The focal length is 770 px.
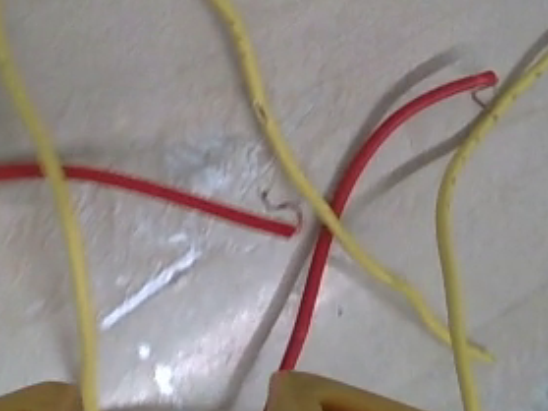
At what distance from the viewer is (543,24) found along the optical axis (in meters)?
0.212

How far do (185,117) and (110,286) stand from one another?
0.040 metres

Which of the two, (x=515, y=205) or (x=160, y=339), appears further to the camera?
(x=515, y=205)

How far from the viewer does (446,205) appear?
0.643 feet

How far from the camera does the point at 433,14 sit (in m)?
0.194

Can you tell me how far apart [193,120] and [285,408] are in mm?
94

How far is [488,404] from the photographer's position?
21.8cm

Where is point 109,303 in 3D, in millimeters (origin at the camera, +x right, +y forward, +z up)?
(-35, 163, -21)

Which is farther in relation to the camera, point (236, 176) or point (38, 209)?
point (236, 176)

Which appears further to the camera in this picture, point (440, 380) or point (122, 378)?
point (440, 380)

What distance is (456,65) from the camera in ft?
0.656

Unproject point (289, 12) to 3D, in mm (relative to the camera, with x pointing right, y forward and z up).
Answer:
(4, 175, 44)

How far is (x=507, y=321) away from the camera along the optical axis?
0.716ft

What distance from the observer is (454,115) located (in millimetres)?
201

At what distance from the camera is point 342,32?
18.2cm

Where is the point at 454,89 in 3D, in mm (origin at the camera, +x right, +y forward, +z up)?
(43, 190, 28)

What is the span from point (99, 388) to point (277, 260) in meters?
0.049

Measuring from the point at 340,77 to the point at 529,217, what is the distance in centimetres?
7.0

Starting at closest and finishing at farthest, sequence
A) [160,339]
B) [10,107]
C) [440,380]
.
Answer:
[10,107]
[160,339]
[440,380]

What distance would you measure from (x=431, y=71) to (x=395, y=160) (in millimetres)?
24

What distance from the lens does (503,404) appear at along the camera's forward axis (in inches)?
8.70

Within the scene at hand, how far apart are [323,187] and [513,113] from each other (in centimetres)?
6.0

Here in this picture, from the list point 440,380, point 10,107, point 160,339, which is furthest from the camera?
point 440,380
